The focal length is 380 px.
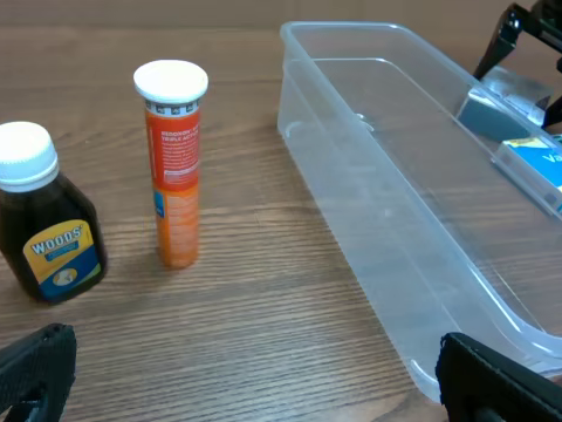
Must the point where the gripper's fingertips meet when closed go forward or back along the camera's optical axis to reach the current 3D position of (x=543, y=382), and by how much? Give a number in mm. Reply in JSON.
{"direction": "back", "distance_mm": 24}

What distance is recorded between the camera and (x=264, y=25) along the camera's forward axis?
581mm

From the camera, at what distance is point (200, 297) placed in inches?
9.72

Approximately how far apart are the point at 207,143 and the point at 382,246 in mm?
197

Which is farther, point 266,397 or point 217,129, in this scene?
point 217,129

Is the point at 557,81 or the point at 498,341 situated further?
the point at 557,81

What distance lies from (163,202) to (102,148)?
0.527 feet

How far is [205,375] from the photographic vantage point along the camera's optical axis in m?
0.213

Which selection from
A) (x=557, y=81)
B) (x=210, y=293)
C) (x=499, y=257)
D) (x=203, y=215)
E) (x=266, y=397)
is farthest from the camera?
(x=557, y=81)

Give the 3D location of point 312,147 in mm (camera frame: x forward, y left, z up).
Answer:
(317, -25, 53)

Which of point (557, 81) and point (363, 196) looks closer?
point (363, 196)

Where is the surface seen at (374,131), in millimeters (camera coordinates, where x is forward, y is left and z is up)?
(421, -100, 86)

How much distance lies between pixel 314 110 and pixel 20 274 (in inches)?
8.94

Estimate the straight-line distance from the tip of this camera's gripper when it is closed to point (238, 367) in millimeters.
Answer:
138

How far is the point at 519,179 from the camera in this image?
29.5 centimetres

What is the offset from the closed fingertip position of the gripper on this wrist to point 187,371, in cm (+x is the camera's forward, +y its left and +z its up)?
(11.9, 4.6, -5.7)

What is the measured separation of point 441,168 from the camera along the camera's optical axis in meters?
0.369

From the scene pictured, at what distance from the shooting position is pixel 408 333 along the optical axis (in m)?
0.236

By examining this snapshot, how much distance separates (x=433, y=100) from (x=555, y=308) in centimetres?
19.7

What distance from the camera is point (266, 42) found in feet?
1.783

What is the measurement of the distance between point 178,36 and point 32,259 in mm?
418

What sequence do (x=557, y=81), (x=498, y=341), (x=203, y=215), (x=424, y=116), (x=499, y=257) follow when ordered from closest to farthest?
(x=498, y=341), (x=203, y=215), (x=499, y=257), (x=424, y=116), (x=557, y=81)

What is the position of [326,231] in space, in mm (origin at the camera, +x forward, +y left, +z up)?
(307, -35, -16)

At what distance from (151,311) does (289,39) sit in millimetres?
236

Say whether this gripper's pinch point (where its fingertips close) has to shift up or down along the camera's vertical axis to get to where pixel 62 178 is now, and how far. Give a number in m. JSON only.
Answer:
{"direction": "up", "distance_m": 0.051}

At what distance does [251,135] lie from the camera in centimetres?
38.0

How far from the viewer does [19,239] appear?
7.18 inches
